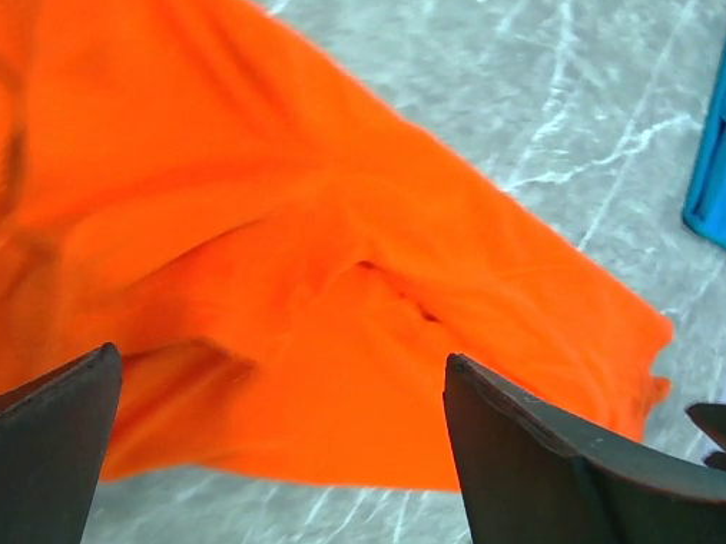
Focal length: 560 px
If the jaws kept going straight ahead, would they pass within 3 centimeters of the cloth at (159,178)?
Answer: No
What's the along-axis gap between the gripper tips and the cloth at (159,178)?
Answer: 10.1 centimeters
